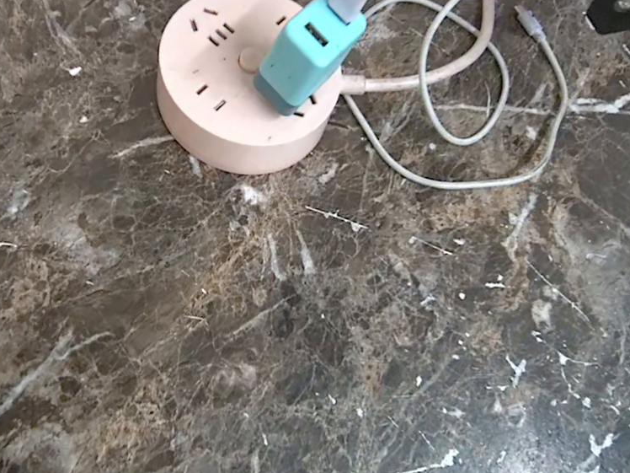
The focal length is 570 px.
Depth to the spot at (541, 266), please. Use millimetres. 338
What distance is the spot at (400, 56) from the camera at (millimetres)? 370
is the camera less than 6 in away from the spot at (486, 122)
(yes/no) no
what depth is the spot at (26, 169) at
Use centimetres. 27.3
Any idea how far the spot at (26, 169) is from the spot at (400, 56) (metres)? 0.236
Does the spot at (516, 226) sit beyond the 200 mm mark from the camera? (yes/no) yes
